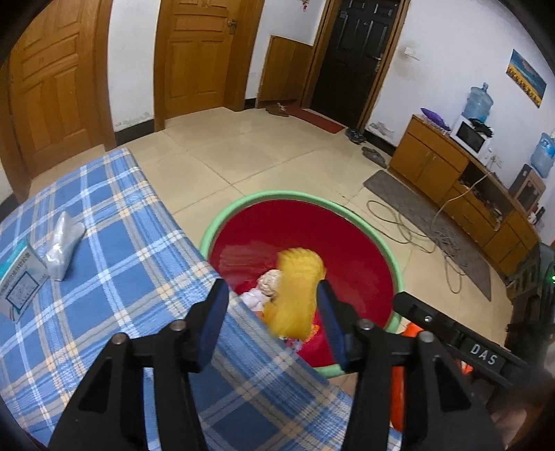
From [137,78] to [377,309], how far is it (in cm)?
178.2

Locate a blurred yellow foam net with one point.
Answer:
(298, 291)

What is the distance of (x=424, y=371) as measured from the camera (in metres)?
0.05

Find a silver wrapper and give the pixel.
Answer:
[64, 239]

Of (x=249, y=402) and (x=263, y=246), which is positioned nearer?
(x=249, y=402)

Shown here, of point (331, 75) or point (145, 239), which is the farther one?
point (331, 75)

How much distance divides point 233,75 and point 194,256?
2.21 metres

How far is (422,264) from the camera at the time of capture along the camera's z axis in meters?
1.01

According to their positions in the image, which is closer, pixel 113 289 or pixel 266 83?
pixel 113 289

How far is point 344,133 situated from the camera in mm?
2116

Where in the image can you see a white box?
[19, 278]

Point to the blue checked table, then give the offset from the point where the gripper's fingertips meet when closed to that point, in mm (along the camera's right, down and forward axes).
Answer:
(114,264), offset (-155, -1, 32)

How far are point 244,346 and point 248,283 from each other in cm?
27.2

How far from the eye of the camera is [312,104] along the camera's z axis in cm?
250.4

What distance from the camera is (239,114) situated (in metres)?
1.90

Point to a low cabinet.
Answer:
(461,176)

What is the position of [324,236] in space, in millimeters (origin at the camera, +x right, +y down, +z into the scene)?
(80, 12, 338)

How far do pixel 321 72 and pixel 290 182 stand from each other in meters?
2.00

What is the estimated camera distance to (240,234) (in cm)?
29.1

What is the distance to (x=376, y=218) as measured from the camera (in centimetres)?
118.7

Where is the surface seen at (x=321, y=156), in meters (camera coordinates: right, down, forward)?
(0.366, -0.566, 1.576)

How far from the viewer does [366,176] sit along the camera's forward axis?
5.028 ft
